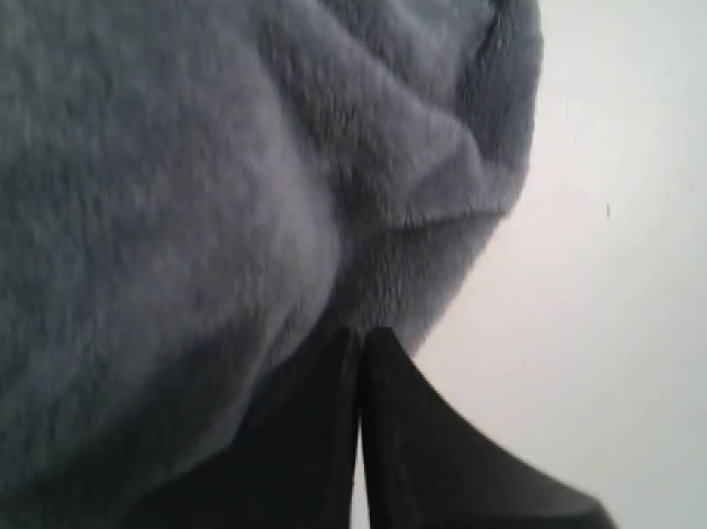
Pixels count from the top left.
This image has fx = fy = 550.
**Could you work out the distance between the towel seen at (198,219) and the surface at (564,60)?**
18.1 centimetres

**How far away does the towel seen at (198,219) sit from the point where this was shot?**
13.5 centimetres

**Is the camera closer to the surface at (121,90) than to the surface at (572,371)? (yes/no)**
Yes

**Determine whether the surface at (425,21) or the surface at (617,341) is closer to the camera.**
The surface at (425,21)

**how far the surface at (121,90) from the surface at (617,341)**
22.8 centimetres

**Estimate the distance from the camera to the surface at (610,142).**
24.3 centimetres

